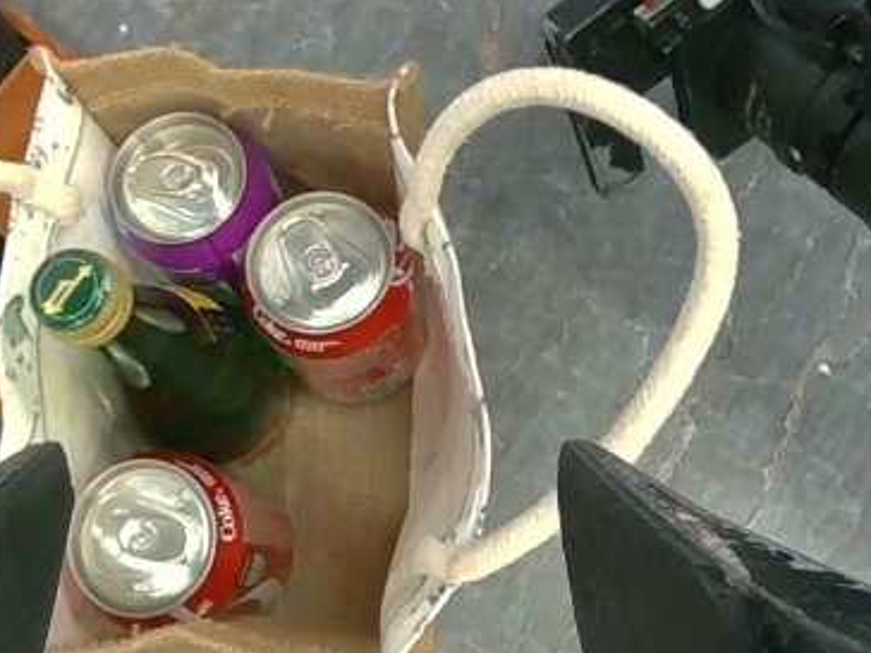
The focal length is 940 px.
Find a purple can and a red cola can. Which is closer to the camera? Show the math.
Purple can: pixel (195, 187), depth: about 35.3 cm
Red cola can: pixel (173, 541), depth: about 31.9 cm
Compare the depths: 31.9 < 35.3
Closer: red cola can
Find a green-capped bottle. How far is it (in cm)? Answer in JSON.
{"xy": [209, 395], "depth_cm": 34.2}
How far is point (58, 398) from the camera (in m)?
0.338
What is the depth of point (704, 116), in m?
0.338
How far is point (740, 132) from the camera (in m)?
0.352
